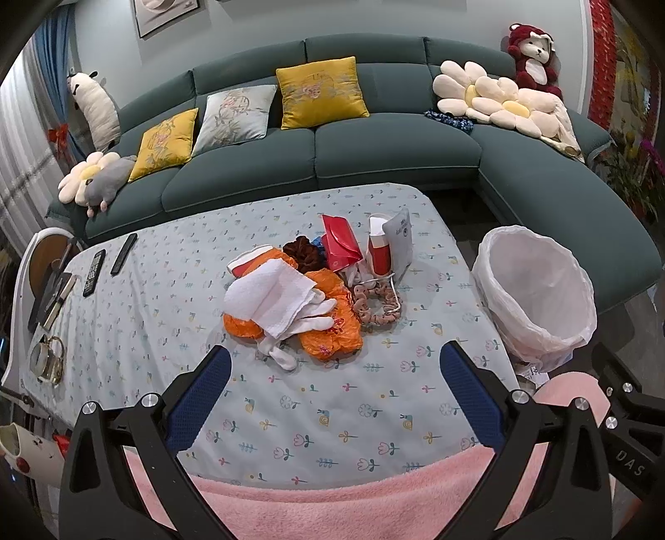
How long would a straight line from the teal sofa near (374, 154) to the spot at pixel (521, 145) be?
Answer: 26.5 inches.
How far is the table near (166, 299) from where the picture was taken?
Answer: 16.2 inches.
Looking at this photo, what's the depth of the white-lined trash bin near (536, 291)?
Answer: 16.8 inches.
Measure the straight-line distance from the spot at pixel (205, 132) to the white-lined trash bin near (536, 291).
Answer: 56.9 inches.
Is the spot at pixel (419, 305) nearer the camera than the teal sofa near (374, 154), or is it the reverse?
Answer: The spot at pixel (419, 305).
